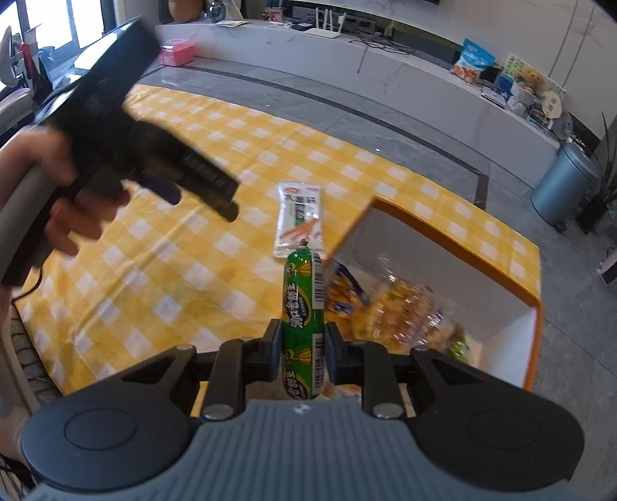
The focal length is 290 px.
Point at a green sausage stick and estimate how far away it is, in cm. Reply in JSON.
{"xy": [301, 308], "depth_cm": 12.1}
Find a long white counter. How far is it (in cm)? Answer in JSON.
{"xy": [386, 73], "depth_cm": 125.2}
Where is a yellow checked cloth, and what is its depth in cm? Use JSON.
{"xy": [201, 270], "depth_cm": 30.5}
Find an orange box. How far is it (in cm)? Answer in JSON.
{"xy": [454, 247], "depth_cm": 23.9}
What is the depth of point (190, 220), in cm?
33.8
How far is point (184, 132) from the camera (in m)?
0.440
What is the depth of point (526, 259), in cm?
35.8
